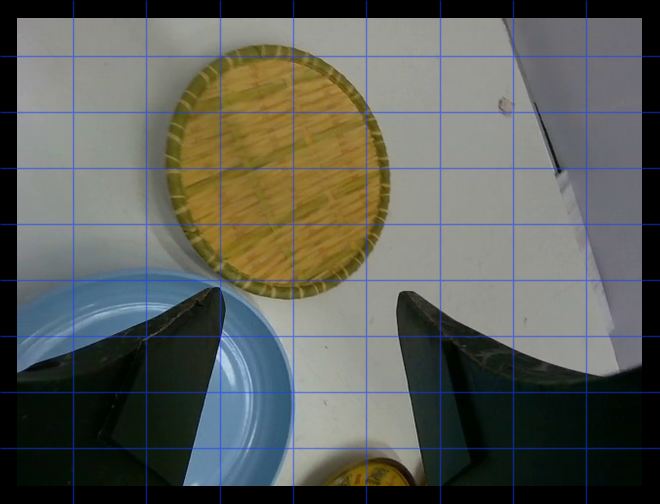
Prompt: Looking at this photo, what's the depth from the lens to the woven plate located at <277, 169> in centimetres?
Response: 28.2 cm.

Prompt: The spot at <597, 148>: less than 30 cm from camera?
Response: No.

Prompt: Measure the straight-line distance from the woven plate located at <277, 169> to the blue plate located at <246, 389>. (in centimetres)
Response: 16.2 cm.

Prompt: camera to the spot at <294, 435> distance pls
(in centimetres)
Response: 30.7 cm.

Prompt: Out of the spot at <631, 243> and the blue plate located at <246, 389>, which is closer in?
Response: The blue plate located at <246, 389>.

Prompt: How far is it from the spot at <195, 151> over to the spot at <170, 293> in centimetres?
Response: 9.1 cm.

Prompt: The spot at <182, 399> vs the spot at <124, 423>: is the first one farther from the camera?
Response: Yes.

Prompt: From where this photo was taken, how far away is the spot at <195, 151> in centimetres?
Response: 24.1 cm.

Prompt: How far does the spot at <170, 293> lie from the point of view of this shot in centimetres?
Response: 23.6 cm.

